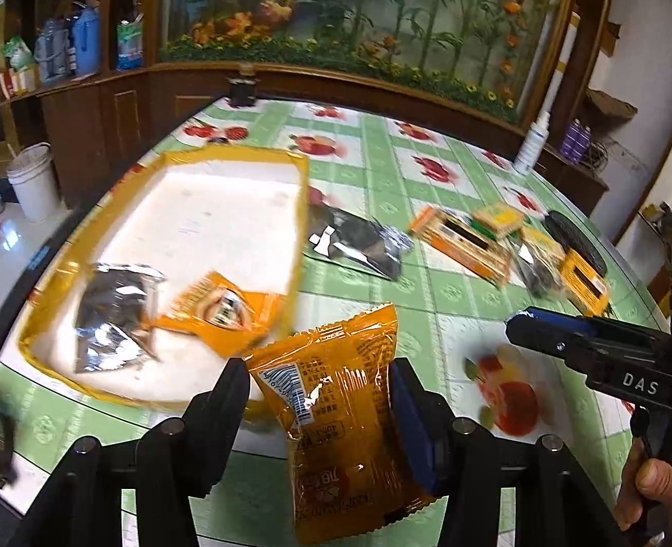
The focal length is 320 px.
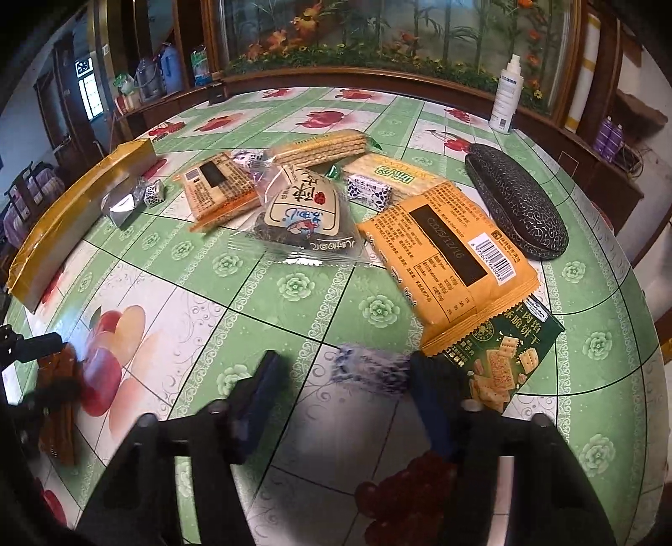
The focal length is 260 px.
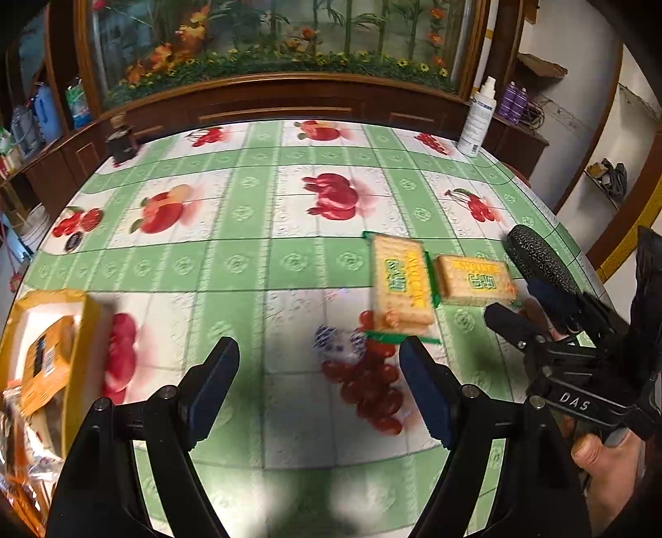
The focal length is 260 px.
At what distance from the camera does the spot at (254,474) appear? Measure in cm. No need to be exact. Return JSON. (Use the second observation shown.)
{"value_cm": 9}

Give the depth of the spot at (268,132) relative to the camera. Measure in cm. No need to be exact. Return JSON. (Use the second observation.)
{"value_cm": 30}

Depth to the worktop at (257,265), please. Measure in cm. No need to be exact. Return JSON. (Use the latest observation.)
{"value_cm": 22}

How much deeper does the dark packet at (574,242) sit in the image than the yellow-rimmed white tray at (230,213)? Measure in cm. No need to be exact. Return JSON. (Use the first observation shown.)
{"value_cm": 9}

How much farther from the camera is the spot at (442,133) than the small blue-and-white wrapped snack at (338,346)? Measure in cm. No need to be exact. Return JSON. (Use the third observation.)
{"value_cm": 88}

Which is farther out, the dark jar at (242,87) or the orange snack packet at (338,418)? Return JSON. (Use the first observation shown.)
{"value": "dark jar"}

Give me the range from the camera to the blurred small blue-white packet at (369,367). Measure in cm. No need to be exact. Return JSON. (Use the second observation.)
{"value_cm": 11}

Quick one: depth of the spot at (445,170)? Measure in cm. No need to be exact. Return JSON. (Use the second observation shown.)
{"value_cm": 24}

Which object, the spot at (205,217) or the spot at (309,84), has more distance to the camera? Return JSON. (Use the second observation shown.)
{"value": "spot at (309,84)"}

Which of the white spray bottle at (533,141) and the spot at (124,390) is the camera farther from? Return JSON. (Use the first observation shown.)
{"value": "white spray bottle at (533,141)"}

